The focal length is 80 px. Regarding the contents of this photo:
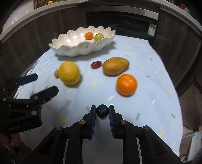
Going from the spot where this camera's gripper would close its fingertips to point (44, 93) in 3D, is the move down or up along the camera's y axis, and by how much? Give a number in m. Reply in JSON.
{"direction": "up", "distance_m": 0.027}

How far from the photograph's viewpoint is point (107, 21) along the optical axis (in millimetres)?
434

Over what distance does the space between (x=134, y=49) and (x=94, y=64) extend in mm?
202

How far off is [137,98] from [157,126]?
76 mm

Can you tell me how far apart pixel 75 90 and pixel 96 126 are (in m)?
0.093

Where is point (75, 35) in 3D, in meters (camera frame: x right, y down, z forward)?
(-0.147, -0.279, 0.339)

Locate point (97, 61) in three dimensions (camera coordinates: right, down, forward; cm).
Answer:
(-1.2, -7.2, 21.4)

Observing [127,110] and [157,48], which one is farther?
[157,48]

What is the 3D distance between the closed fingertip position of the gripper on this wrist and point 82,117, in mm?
43

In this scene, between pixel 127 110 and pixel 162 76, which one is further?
pixel 162 76

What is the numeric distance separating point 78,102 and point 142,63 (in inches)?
8.82

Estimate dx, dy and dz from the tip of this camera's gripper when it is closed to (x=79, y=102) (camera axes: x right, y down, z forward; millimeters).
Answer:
(-47, -4, 22)

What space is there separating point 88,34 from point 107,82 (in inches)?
11.68

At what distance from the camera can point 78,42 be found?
0.338 m

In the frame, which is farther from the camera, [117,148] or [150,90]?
[150,90]

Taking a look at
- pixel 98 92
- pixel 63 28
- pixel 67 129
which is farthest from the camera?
pixel 63 28

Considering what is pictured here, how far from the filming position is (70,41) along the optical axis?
333 mm

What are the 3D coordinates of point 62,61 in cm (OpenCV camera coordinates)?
(-14.8, -9.7, 25.2)

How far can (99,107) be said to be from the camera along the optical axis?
0.116 meters

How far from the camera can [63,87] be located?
0.178 metres

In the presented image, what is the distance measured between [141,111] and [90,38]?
0.379 metres

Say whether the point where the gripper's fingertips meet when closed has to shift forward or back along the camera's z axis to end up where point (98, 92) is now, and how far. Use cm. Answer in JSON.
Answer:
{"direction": "forward", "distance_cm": 3.6}

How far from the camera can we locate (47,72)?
0.219 metres

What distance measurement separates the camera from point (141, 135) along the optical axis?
58 mm

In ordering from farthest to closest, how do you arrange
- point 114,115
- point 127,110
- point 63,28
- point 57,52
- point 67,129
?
point 63,28 > point 57,52 > point 127,110 > point 114,115 > point 67,129

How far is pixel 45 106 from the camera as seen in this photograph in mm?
144

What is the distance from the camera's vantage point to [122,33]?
1.484ft
